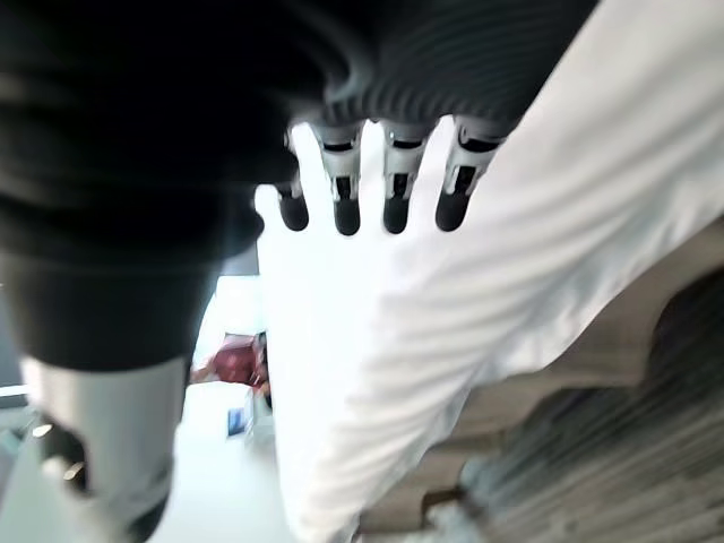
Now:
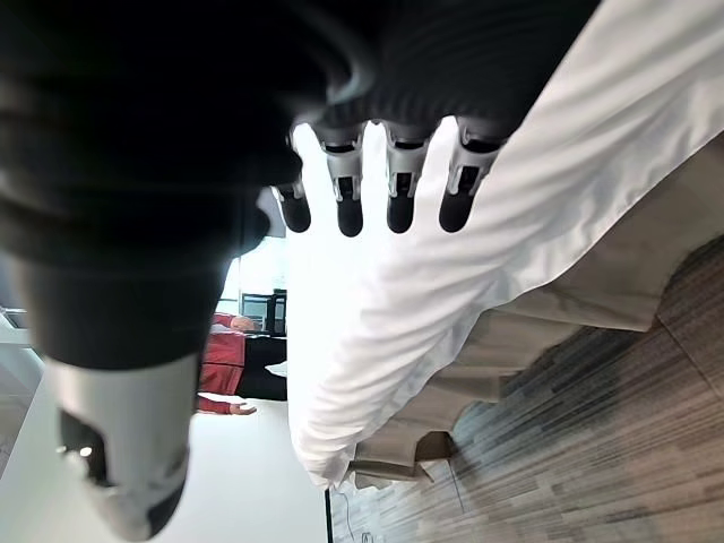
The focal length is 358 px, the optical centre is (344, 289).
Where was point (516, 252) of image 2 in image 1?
[503, 339]
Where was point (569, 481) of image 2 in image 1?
[582, 519]
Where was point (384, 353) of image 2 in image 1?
[378, 438]
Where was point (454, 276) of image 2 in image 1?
[442, 366]
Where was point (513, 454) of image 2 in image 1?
[521, 492]
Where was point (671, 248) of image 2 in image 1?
[650, 296]
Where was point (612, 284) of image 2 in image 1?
[599, 339]
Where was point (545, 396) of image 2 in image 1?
[546, 429]
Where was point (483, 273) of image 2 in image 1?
[472, 360]
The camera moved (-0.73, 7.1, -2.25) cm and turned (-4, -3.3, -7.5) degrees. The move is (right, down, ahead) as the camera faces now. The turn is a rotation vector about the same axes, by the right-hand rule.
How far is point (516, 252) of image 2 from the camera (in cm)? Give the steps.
Same point in image 1: (503, 339)
Lens distortion: small
Corrected for the turn = (503, 339) rotated by (4, 3.3, 7.5) degrees = (520, 337)
Disparity in y = 337 - 252 = 85 px
Pixels from centre = 337 - 289 = 48 px
Depth = (focal length · move down - pixels from centre · move ahead) / disparity = (358 · 7.1 - 48 · (-2.25)) / 85 = (2541.8 - (-108)) / 85 = 2649.8 / 85 = 31.2 cm
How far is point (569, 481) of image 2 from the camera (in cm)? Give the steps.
Same point in image 1: (582, 519)
Lens distortion: small
Corrected for the turn = (582, 519) rotated by (4, 3.3, 7.5) degrees = (570, 523)
Disparity in y = 523 - 481 = 42 px
Pixels from centre = 523 - 289 = 234 px
Depth = (focal length · move down - pixels from centre · move ahead) / disparity = (358 · 7.1 - 234 · (-2.25)) / 42 = (2541.8 - (-526.5)) / 42 = 3068.3 / 42 = 73.1 cm
